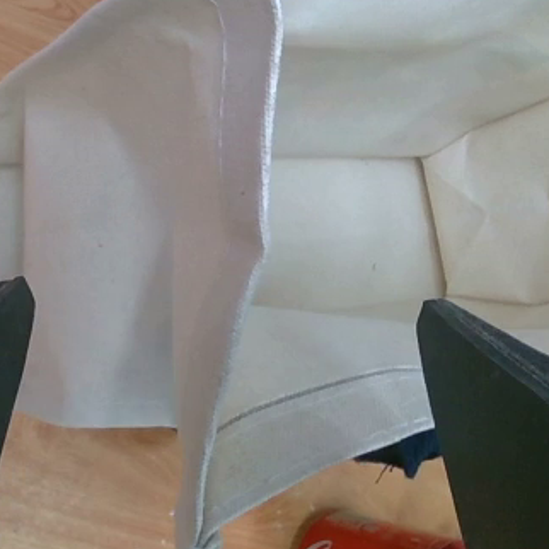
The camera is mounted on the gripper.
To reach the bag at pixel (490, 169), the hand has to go right.
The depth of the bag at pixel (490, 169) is 44.9cm.
